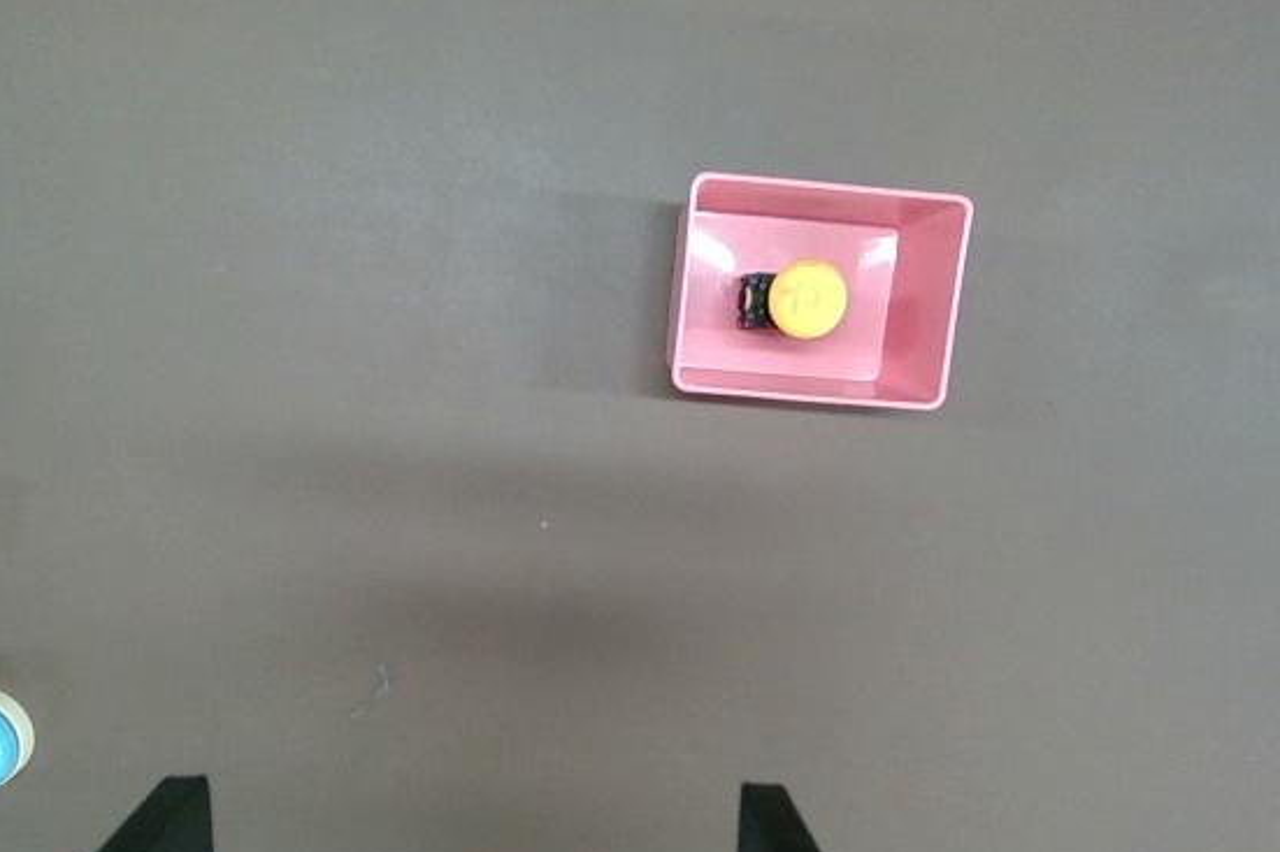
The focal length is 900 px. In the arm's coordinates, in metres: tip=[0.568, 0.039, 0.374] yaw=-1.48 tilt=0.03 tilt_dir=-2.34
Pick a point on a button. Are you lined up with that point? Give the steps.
Button: pixel (807, 298)
Where the gripper would land: (504, 489)
Gap right in the picture ~ 0.152 m
Gap up in the picture ~ 0.108 m
Picture right, in the arm's axes = (cos(yaw), sin(yaw)) = (cos(-1.48), sin(-1.48)) = (0.091, -0.996)
Picture up, in the arm's axes = (-sin(yaw), cos(yaw)) = (0.996, 0.091)
Move = gap right * picture right + gap up * picture up = 0.152 * (0.091, -0.996) + 0.108 * (0.996, 0.091) = (0.121, -0.142) m
Target = tip + move = (0.568, 0.039) + (0.121, -0.142) = (0.689, -0.103) m
Distance to move = sqrt(0.121**2 + (-0.142)**2) = 0.187 m
Lined up (within 0.02 m)? 0.187 >= 0.02, so no
